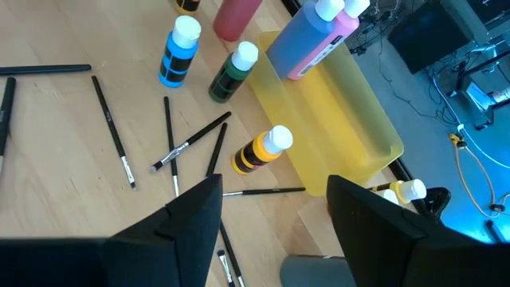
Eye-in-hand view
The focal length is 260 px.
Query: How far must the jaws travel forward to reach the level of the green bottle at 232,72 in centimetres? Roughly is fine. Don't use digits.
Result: Twenty-three centimetres
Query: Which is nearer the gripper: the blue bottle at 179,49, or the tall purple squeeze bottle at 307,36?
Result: The blue bottle
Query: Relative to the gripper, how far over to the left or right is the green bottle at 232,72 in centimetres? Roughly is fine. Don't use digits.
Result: Left by four centimetres
